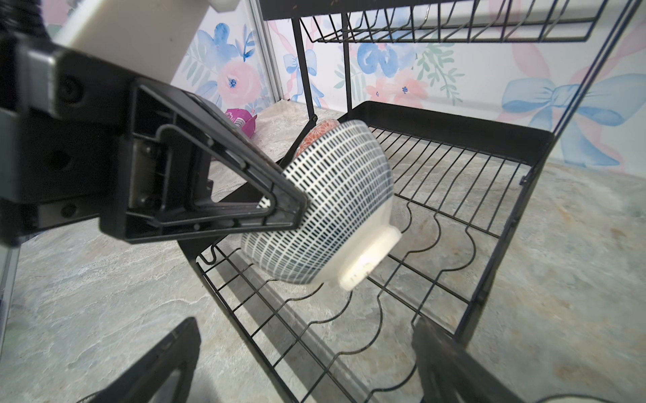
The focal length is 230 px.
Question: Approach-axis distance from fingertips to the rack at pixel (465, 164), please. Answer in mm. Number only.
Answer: 304

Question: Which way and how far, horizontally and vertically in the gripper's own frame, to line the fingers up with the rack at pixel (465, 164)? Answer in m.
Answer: right 0.259, down 0.029

